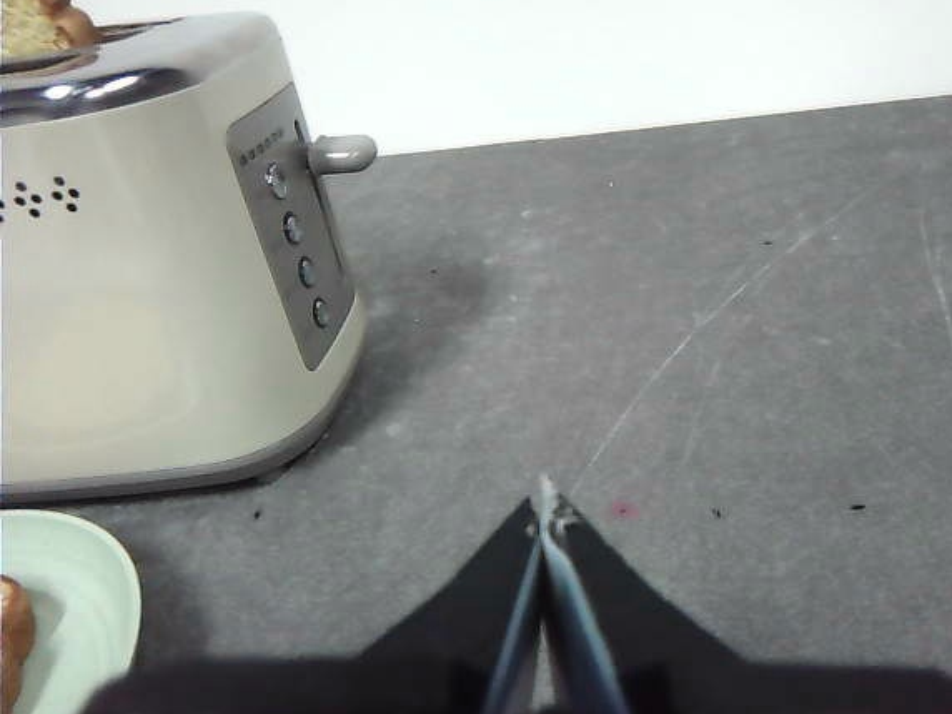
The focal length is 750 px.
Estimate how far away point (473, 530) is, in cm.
30.1
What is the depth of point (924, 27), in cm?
65.1
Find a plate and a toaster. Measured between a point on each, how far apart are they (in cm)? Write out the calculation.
Plate: pixel (75, 571), depth ≈ 29.3 cm
Toaster: pixel (187, 313), depth ≈ 28.7 cm
Gap across the image ≈ 11.0 cm
Depth gap = 29.3 − 28.7 = 0.6 cm
Distance = √(gap across the image² + depth gap²) = √(11.0² + 0.6²) = 11.0 cm
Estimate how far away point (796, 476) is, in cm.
30.2
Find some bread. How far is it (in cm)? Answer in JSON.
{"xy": [42, 24], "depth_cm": 31.6}
